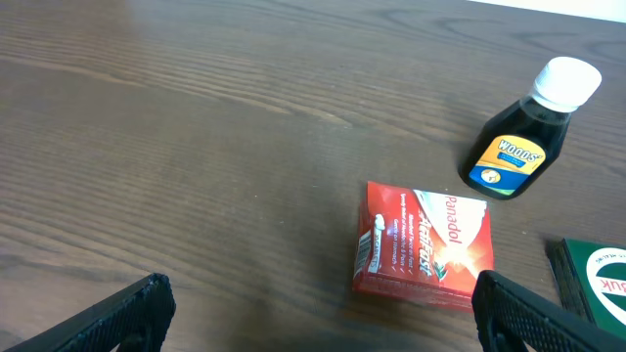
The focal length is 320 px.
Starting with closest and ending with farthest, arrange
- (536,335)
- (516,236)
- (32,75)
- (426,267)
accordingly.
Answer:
(536,335) → (426,267) → (516,236) → (32,75)

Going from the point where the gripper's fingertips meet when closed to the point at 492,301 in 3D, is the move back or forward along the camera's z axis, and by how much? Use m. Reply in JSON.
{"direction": "back", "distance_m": 0.023}

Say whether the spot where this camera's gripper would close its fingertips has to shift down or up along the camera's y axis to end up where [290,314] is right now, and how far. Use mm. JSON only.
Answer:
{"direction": "down", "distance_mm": 53}

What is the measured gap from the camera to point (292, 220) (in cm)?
24.2

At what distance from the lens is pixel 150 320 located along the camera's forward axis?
8.4cm

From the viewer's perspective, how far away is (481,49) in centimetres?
40.8

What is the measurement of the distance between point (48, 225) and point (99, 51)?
235mm

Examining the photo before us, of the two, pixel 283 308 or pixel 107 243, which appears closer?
pixel 283 308

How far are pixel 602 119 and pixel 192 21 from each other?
496 millimetres

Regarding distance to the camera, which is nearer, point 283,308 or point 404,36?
point 283,308

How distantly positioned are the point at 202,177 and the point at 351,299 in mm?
152

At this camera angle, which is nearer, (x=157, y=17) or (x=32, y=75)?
(x=32, y=75)

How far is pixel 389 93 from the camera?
0.342 metres

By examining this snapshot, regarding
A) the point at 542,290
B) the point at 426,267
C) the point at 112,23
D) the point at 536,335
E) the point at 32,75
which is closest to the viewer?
the point at 536,335

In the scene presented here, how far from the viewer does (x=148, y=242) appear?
226 mm

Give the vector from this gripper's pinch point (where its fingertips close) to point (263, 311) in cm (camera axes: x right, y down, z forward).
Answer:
(-3.1, 5.2, 10.5)

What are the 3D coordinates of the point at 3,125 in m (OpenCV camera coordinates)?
(-0.285, -0.047, 0.288)

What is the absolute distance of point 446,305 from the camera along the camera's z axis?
206 millimetres

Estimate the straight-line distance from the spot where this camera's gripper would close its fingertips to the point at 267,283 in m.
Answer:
0.126

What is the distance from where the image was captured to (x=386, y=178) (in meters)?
0.271

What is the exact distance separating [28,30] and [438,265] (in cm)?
52.3

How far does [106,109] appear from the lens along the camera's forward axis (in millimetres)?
308

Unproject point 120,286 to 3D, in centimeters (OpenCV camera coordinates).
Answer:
(-12.7, 7.2, 20.6)

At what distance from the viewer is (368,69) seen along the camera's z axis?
0.368 m

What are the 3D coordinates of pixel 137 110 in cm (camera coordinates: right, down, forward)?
(-17.3, -6.4, 30.8)

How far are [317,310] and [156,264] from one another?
0.373 feet

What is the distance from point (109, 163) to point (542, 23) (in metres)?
0.585
